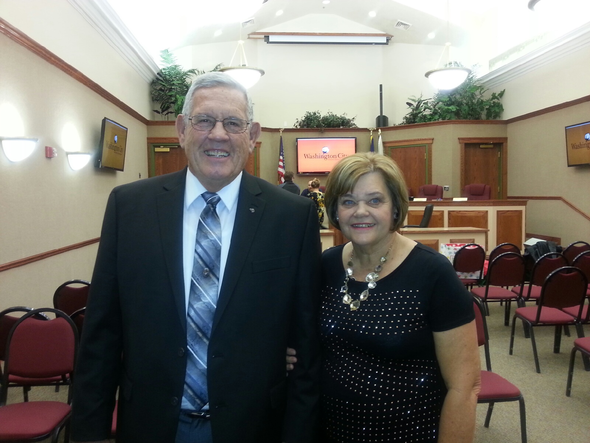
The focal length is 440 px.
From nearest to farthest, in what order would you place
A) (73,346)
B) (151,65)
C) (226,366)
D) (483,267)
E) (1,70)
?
(226,366), (73,346), (1,70), (483,267), (151,65)

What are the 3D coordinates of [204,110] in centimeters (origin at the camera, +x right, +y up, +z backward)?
(-27, 33, -133)

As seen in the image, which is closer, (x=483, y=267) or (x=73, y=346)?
(x=73, y=346)

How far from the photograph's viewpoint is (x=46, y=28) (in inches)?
189

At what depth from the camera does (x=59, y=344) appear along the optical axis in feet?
7.86

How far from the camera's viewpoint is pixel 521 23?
10.0m

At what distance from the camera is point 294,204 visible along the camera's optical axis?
1381 millimetres

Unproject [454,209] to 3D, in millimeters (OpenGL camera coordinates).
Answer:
(3204, 248, -8883)

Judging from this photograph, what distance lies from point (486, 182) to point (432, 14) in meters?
4.47

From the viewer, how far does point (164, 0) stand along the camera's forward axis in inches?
366

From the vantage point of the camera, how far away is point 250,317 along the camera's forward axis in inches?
49.3

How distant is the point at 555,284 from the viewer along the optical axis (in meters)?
3.60

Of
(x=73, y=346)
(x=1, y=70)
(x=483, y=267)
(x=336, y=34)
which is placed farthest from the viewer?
(x=336, y=34)

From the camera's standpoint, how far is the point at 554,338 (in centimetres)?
438

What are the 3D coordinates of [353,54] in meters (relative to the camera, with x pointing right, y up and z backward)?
(1.69, 4.87, -12.93)

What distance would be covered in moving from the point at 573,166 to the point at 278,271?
8.96 meters

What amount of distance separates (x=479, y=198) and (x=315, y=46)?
6.60 metres

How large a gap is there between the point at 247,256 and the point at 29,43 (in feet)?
14.3

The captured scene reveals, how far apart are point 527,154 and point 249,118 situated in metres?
10.4

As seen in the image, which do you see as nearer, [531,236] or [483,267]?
[483,267]

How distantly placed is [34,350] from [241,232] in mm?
1789

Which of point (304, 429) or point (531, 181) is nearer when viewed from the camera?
point (304, 429)

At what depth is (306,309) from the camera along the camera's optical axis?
52.9 inches
